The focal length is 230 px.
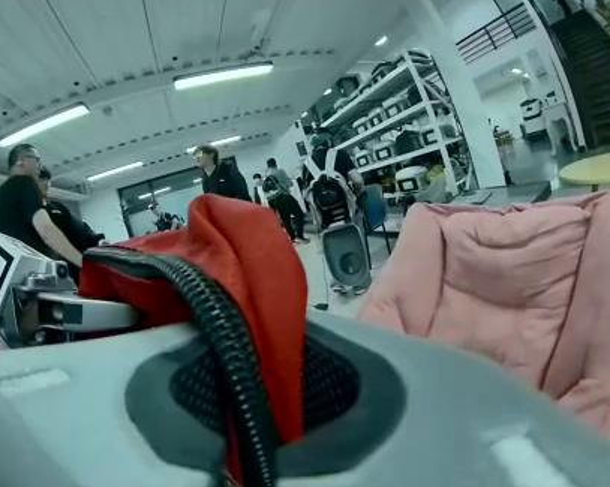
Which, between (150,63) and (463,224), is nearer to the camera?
(463,224)

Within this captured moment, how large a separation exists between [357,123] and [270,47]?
154.7 cm

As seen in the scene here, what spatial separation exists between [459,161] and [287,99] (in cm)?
341.7

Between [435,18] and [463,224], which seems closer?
[463,224]

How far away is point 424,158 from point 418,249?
7.015 feet

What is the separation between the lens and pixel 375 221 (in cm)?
238.1

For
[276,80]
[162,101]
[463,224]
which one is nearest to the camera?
[463,224]

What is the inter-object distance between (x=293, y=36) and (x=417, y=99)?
1.697 metres

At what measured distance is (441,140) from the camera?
6.082 ft

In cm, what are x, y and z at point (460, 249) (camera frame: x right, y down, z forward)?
(42.2, 3.0, 58.1)

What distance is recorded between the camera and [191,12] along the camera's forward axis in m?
1.200

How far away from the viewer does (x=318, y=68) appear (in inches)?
115.35

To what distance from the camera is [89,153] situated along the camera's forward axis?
2.789 meters

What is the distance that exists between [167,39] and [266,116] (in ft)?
9.450

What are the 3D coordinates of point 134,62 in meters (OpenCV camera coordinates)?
(-1.746, -1.839, 1.459)

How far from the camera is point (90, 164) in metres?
2.953

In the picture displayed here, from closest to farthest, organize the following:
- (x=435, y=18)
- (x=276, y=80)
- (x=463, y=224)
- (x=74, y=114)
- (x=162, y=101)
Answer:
(x=463, y=224) → (x=74, y=114) → (x=435, y=18) → (x=162, y=101) → (x=276, y=80)

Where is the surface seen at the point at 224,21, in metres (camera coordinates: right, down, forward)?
(-0.728, -2.160, 1.475)

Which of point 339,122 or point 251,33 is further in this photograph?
point 339,122

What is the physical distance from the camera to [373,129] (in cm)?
256.1

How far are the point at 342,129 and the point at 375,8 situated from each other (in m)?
1.754

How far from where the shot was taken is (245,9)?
1420 millimetres

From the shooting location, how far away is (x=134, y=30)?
108.7 centimetres
